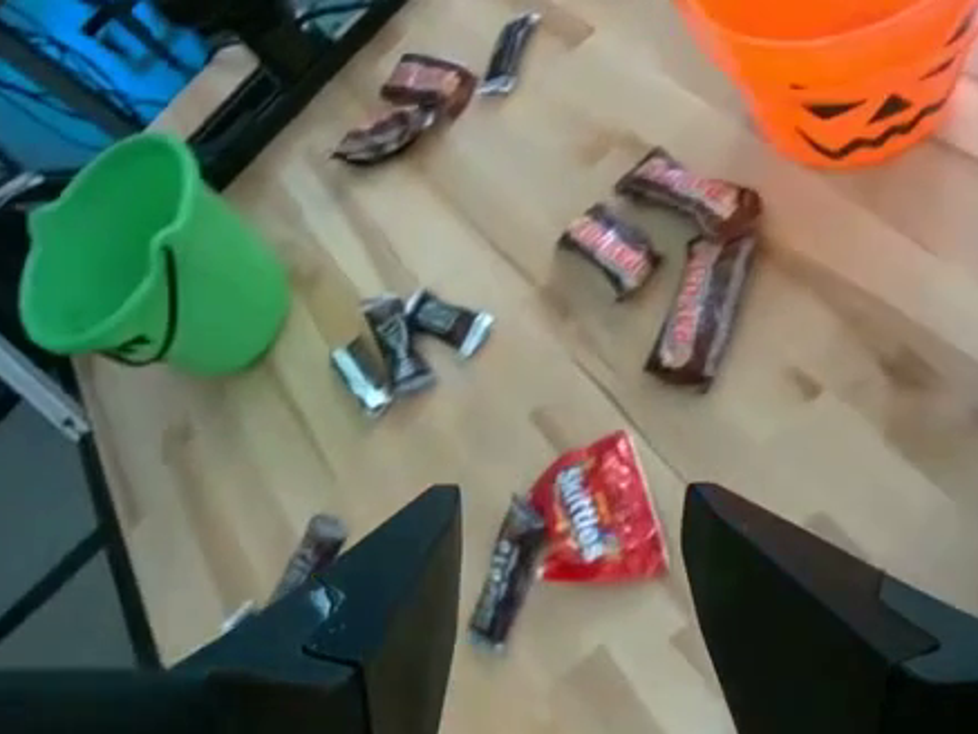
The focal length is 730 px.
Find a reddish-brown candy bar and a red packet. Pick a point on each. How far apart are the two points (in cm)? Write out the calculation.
Reddish-brown candy bar: at (692, 339), depth ≈ 40.3 cm
Red packet: at (587, 493), depth ≈ 40.3 cm
Gap across the image ≈ 10.3 cm
Depth gap = 40.3 - 40.3 = 0.0 cm
Distance = √(gap across the image² + depth gap²) = √(10.3² + 0.0²) = 10.3 cm
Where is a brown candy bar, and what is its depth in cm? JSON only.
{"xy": [728, 204], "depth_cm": 41.5}
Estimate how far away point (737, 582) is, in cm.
8.9
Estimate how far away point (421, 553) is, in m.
0.080
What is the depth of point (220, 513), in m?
0.542
